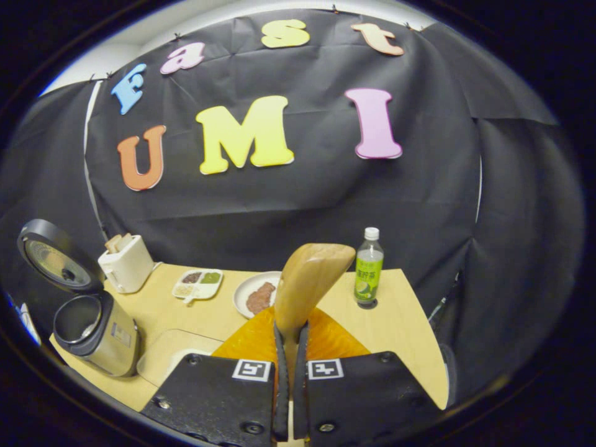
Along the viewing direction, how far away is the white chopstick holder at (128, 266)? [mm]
The camera is 480 mm from the white chopstick holder at (128, 266).
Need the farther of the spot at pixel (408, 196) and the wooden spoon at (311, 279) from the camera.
The spot at pixel (408, 196) is more distant.
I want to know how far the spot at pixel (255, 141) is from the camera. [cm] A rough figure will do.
64 cm.
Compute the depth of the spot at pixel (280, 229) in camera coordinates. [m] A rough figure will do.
Depth: 0.72 m.
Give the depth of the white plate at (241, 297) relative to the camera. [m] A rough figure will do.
It's roughly 0.51 m from the lens.
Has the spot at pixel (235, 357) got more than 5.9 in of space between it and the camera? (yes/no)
no
